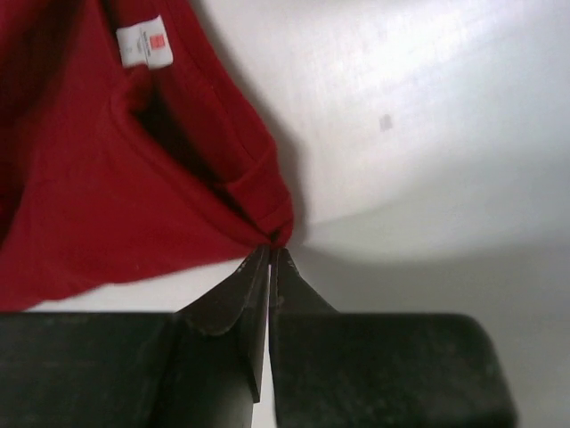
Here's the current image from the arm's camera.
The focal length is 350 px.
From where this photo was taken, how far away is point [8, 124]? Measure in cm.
23.5 cm

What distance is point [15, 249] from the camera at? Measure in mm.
293 mm

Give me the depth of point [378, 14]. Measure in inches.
4.8 in

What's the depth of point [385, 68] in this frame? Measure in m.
0.124 m

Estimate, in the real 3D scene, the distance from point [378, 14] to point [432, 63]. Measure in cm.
2.6 cm

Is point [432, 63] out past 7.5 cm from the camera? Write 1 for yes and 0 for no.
1

